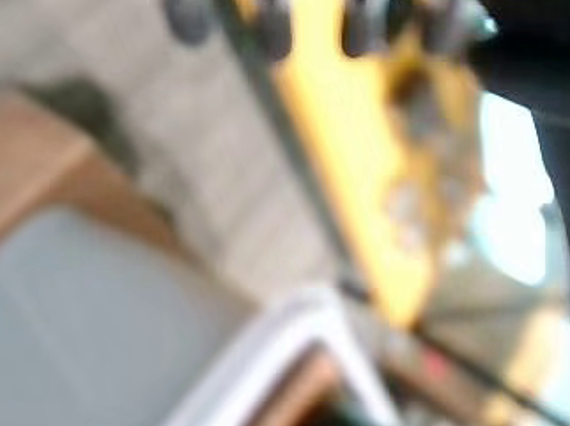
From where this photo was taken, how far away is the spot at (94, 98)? 73.0cm
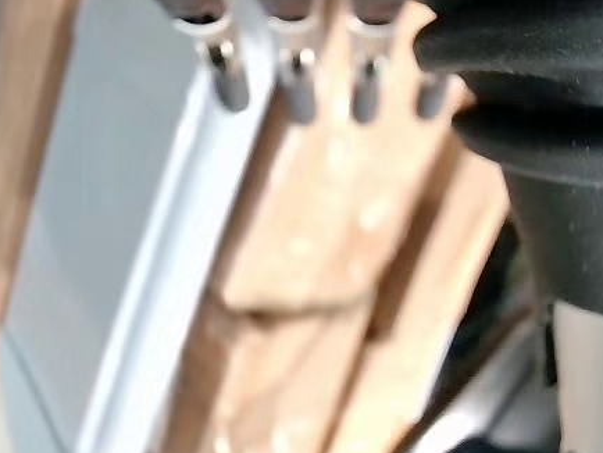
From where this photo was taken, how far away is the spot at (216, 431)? 25.6cm
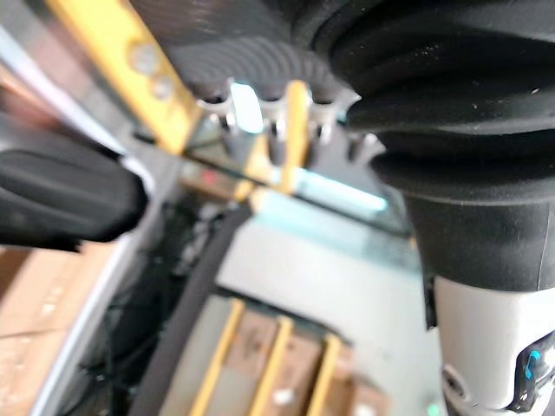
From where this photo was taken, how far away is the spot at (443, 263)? 7.8cm
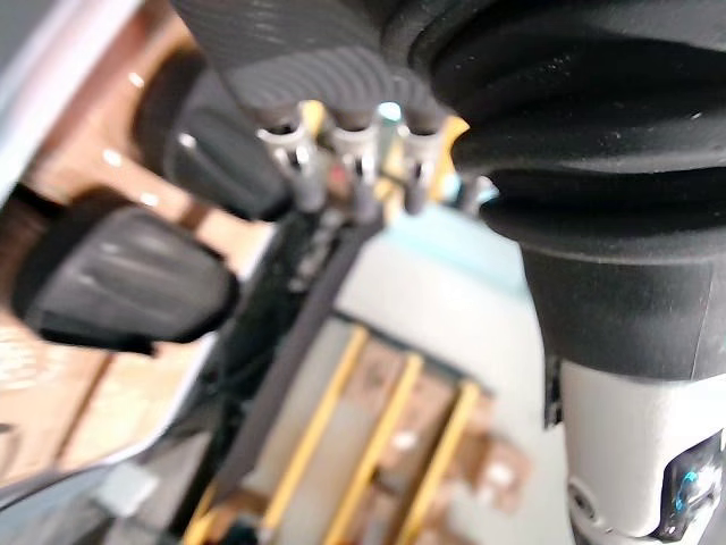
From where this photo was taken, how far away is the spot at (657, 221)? 5.7cm
